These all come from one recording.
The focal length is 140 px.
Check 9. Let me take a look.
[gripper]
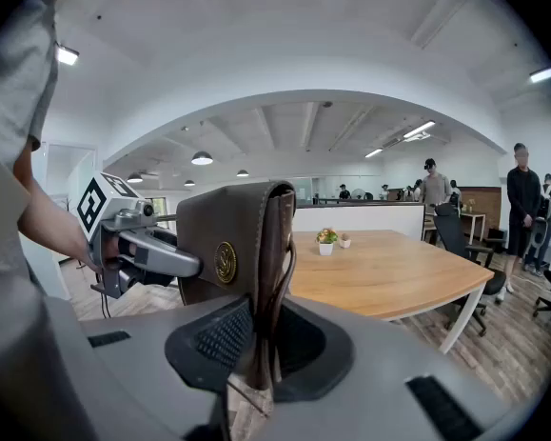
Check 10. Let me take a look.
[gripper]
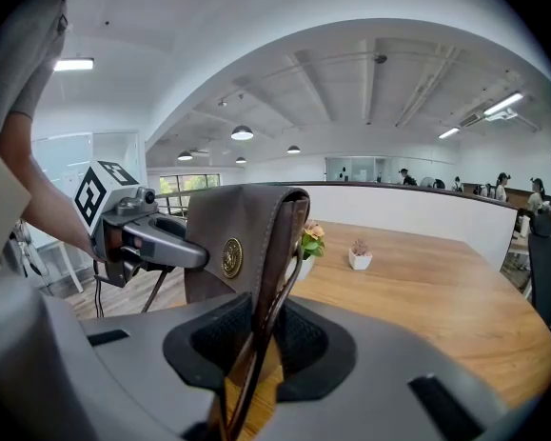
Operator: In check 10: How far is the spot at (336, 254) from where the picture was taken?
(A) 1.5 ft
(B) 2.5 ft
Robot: A
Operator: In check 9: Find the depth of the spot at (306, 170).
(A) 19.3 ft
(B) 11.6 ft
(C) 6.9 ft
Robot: A
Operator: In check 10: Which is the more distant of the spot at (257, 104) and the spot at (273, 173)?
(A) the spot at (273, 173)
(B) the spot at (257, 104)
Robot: A
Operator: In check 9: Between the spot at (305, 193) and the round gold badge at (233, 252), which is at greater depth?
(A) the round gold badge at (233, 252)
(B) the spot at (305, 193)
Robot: B
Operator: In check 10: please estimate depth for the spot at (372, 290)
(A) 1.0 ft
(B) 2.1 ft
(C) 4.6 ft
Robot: A
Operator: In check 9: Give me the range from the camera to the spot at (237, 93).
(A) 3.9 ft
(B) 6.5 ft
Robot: A
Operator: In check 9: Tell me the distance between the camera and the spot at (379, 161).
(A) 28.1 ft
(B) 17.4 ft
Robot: B
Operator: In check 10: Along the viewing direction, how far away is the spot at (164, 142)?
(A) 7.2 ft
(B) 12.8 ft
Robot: B
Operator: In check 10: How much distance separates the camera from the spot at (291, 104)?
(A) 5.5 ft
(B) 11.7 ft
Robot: B
